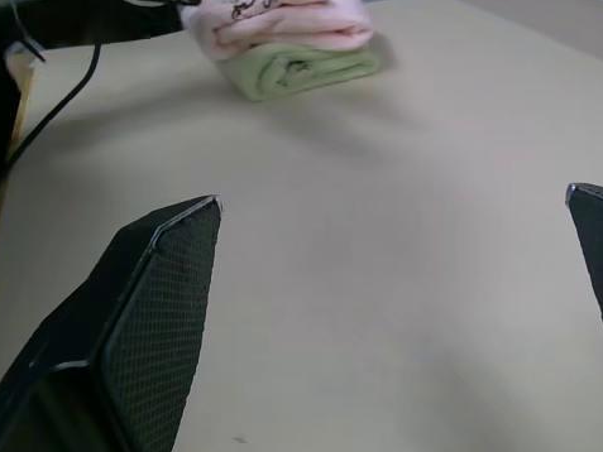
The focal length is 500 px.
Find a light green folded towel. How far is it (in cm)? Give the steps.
Position in the image: (305, 68)
Edge pixels: (229, 79), (375, 50)
Size in pixels = √((375 - 229)² + (79 - 50)²) = 149 px
True size ≈ 15.5 cm
Distance from the camera = focal length · true size / size in pixels = 500 · 15.5 / 149 = 52.0 cm
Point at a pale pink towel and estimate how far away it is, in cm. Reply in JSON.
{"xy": [286, 8], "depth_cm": 48.1}
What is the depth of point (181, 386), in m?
0.075
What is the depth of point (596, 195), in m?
0.092
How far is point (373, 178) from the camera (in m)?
0.370
